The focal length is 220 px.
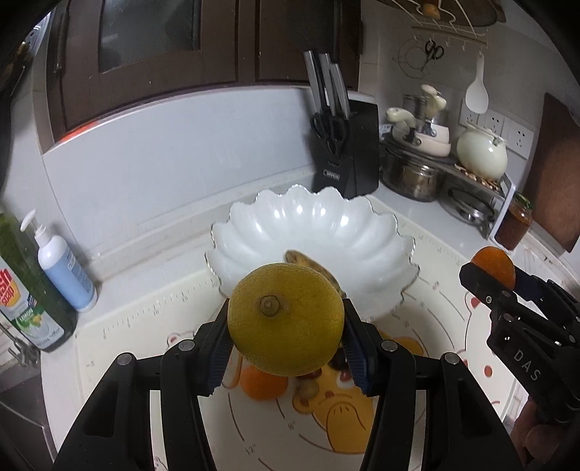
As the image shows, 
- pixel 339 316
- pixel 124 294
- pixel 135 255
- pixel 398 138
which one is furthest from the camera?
pixel 398 138

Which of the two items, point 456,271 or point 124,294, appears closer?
point 124,294

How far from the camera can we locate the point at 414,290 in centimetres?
30.4

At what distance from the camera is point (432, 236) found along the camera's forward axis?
1.340ft

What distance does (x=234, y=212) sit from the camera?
0.342 m

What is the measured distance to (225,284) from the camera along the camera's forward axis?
0.247 metres

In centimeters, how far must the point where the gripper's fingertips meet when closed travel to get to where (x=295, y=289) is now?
5.4

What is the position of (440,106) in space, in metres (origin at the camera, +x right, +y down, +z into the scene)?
(0.289, -0.263, 0.283)

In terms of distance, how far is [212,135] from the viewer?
328mm

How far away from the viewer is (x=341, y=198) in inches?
15.20

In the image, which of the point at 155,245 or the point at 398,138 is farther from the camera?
the point at 398,138

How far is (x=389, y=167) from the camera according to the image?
54.7cm

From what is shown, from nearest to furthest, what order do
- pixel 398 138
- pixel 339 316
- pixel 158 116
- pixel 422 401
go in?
pixel 339 316, pixel 422 401, pixel 158 116, pixel 398 138

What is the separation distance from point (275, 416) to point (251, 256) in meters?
0.229

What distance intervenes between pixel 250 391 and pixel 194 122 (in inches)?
14.65

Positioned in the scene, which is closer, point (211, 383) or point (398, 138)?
point (211, 383)

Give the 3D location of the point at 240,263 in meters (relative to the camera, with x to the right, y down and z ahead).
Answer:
(-0.069, 0.025, 0.320)

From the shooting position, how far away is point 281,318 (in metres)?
0.073

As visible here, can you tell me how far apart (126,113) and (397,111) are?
472 mm

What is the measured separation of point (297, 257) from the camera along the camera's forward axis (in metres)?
0.309

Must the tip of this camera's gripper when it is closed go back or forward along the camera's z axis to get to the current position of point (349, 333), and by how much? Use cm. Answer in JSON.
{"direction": "back", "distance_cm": 4.5}

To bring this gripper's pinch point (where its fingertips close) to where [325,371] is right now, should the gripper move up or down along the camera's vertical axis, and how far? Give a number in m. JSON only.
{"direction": "down", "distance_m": 0.106}

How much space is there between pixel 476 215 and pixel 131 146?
28.85 inches

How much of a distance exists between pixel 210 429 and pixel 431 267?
411mm

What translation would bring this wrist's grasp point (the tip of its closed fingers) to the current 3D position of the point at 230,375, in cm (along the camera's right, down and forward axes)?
(-6.3, 10.9, 8.3)

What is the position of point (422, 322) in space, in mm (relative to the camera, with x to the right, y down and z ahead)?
(191, 107, 260)

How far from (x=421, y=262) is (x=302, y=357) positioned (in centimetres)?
36.2
